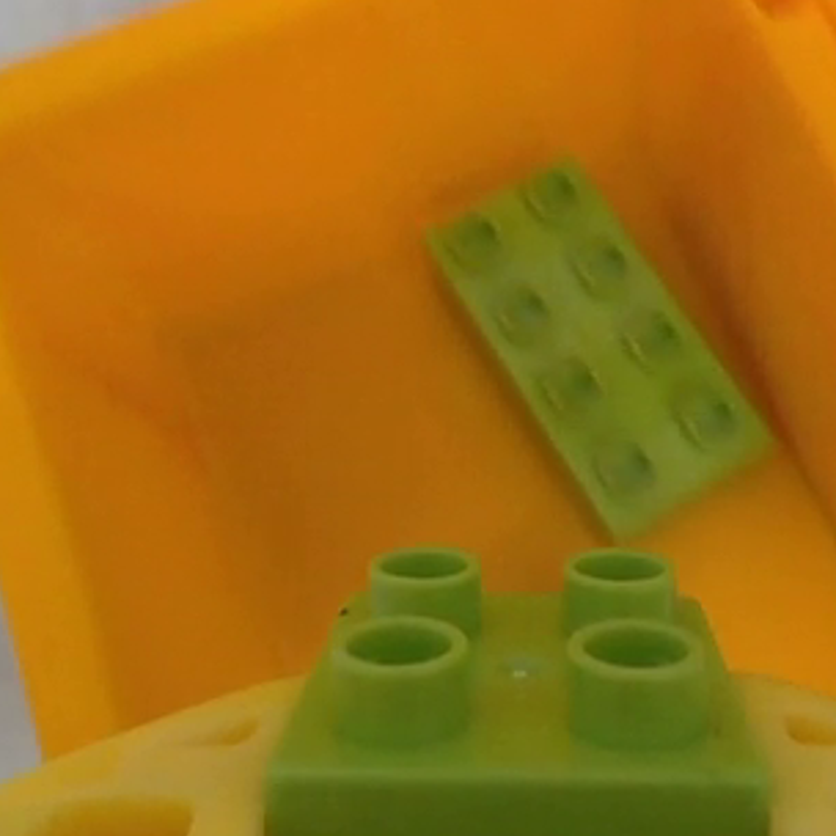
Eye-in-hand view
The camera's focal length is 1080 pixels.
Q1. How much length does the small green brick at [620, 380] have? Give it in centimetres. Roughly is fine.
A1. 6

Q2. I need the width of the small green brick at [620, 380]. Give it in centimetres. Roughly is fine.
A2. 3

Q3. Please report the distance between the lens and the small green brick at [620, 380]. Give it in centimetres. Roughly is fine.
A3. 18

